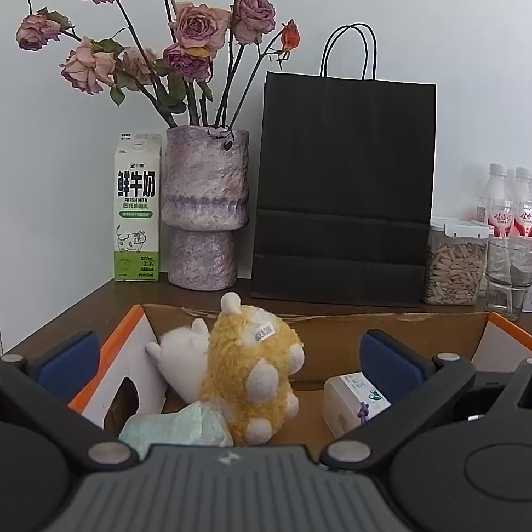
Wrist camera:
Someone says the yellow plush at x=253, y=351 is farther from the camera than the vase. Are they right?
No
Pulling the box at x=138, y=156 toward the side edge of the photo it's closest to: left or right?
Left
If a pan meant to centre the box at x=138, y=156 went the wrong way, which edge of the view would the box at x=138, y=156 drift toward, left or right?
Left
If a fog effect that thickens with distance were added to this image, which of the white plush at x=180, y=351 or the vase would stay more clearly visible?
The white plush
